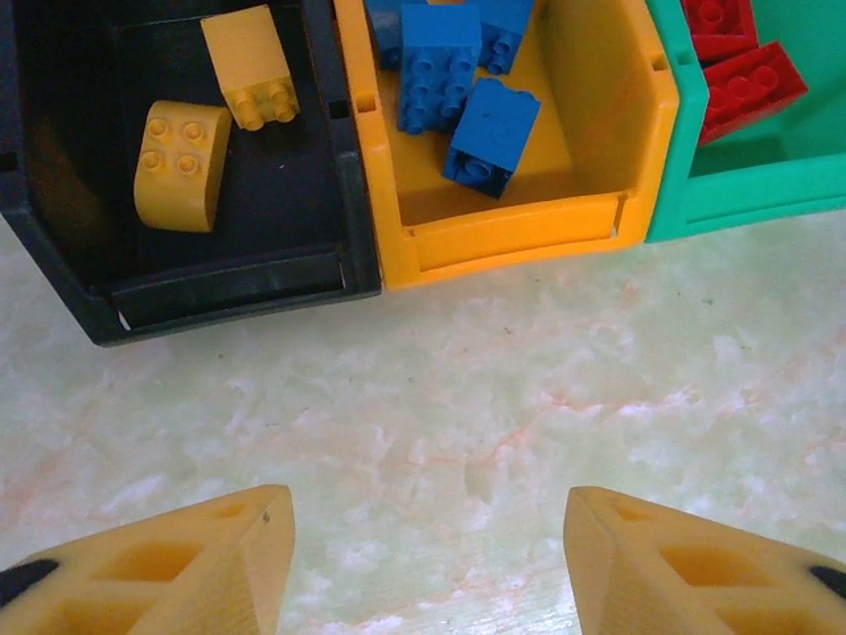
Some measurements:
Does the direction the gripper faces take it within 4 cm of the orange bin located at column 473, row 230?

yes

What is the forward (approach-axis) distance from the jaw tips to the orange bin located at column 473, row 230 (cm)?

~13.7 cm

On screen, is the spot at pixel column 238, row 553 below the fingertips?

yes

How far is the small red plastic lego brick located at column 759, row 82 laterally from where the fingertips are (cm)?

right: 16.6 cm

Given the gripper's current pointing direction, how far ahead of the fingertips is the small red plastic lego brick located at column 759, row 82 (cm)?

~22.2 cm

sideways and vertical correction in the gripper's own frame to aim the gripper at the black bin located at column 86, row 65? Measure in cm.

left: 15.5 cm, then up: 5.8 cm

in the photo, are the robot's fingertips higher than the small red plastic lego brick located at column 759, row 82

no

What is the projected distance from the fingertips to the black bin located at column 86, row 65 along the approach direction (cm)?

~18.4 cm

